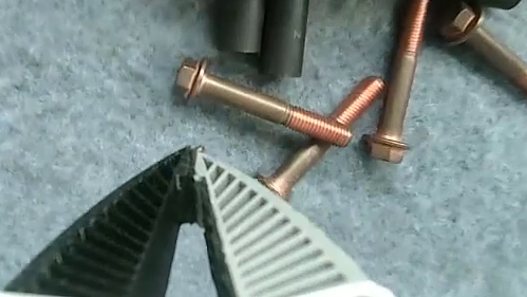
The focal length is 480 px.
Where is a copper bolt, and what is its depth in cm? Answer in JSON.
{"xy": [193, 78], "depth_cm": 18.5}
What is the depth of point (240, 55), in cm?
20.3
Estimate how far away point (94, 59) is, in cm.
19.1
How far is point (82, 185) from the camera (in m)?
0.195
